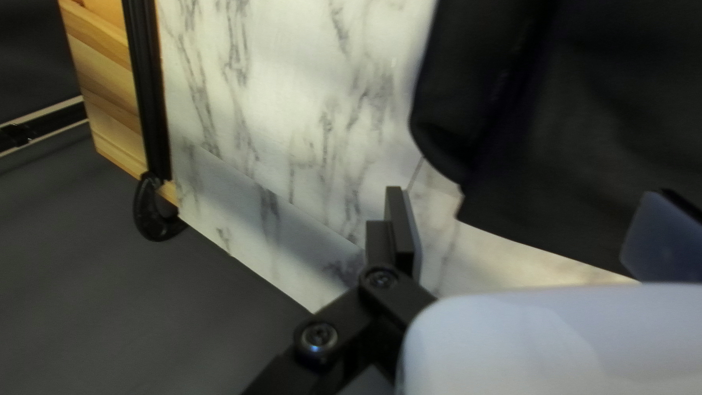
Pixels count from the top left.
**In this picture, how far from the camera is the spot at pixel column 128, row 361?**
Estimated at 45 cm.

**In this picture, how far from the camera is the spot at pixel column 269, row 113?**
Estimated at 36 cm.

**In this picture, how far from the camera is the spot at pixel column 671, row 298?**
Estimated at 8 cm.

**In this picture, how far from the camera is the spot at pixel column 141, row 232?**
Estimated at 53 cm.

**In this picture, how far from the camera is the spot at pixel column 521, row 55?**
Estimated at 23 cm.

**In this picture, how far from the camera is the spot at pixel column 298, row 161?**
Estimated at 37 cm.

